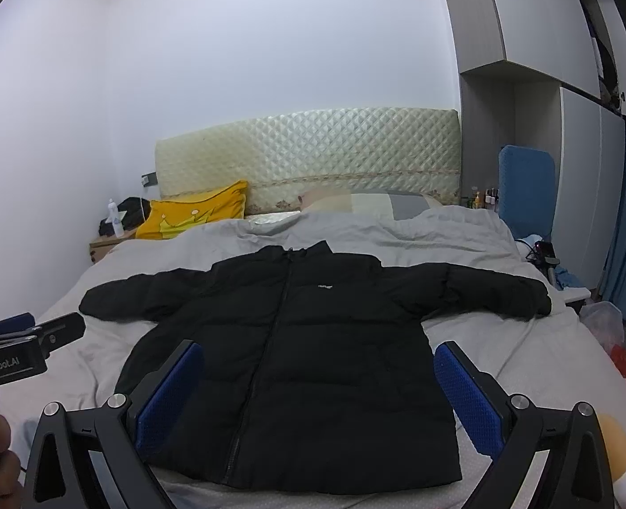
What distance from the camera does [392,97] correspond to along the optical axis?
1.26 meters

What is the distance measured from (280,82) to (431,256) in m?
1.19

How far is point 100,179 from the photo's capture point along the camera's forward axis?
1.41 meters

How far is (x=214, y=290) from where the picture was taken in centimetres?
65.2

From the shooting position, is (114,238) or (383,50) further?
(114,238)

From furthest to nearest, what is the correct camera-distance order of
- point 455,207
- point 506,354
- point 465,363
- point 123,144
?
point 123,144 > point 455,207 > point 506,354 > point 465,363

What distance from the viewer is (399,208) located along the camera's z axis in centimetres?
108.9

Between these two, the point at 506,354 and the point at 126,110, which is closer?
the point at 506,354

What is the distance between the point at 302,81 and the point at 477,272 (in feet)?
4.21

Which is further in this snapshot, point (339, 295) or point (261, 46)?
point (261, 46)

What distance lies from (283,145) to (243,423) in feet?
4.33

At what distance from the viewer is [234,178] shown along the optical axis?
4.667 feet

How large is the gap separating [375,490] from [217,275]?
61.8 centimetres

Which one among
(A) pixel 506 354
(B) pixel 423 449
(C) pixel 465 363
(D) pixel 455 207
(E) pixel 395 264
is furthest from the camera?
(D) pixel 455 207

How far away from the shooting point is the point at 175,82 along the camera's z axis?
4.207 feet

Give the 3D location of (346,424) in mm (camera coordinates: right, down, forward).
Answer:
(40, 204, 283)

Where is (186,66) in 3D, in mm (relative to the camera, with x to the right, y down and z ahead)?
(-767, -1145, 1238)

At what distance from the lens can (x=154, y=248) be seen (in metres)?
1.03

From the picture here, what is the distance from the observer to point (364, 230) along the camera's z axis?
934 millimetres

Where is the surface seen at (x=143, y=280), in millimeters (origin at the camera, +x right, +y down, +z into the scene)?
(-482, 70, 669)

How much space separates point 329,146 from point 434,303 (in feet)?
3.46

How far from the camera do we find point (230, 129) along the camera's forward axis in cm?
133.0

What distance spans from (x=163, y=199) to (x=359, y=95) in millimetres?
1292
